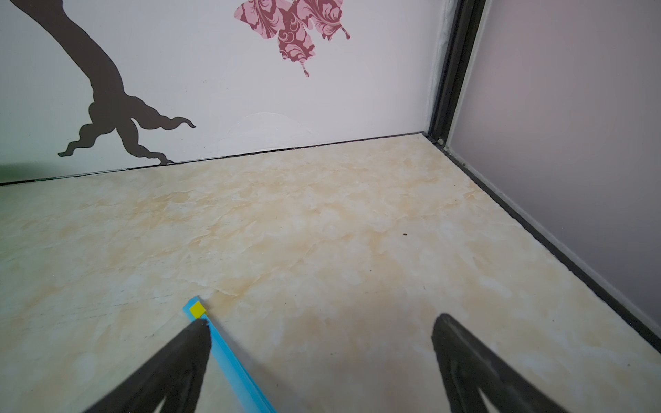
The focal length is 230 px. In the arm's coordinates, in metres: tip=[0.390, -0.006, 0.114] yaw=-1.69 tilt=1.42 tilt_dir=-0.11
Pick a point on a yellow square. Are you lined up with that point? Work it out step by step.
Yellow square: pixel (196, 309)
Going straight down, the gripper lands at: (330, 411)
Error right in the image ≈ -0.119 m
Error up in the image ≈ 0.069 m
Image right, in the arm's axes = (cos(yaw), sin(yaw)) = (cos(-1.69), sin(-1.69)) = (-0.119, -0.993)
Image up, in the arm's axes = (-sin(yaw), cos(yaw)) = (0.993, -0.119)
Move = error right × image right + error up × image up = -0.119 × (-0.119, -0.993) + 0.069 × (0.993, -0.119) = (0.083, 0.110) m
Target = tip + move = (0.390, -0.006) + (0.083, 0.110) = (0.473, 0.104) m
Distance to move = √(0.083² + 0.110²) = 0.138 m
Lined up (within 0.02 m)? 0.138 ≥ 0.02, so no
